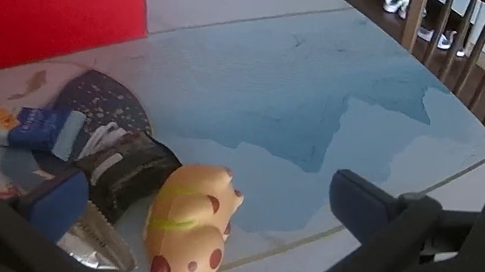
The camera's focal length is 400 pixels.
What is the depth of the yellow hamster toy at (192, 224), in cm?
22.2
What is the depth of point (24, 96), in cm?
35.6
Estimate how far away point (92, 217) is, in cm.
20.4
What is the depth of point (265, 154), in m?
0.310
